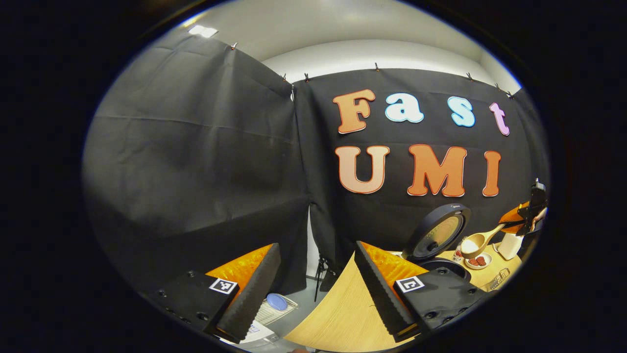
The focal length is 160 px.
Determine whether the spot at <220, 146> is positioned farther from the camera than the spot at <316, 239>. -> nope
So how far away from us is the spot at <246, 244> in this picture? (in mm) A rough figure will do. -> 538 mm
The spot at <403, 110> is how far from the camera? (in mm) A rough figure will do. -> 748 mm
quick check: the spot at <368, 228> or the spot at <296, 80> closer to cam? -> the spot at <368, 228>
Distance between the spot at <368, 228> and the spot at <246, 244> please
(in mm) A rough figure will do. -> 713 mm
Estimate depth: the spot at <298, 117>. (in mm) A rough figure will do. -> 1046 mm
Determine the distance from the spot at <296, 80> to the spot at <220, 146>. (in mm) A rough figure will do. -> 1031 mm
